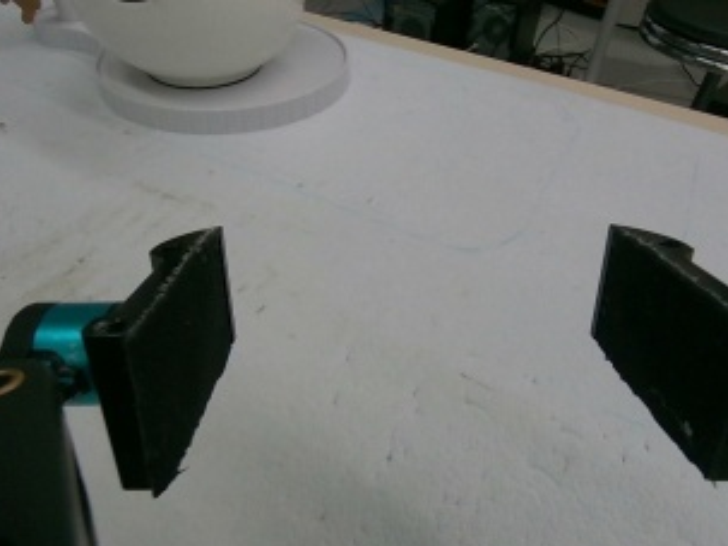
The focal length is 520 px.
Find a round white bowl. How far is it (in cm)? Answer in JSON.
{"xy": [198, 42], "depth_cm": 28.0}
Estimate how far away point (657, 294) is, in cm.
9.2
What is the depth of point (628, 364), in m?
0.100
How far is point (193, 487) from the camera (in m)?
0.157
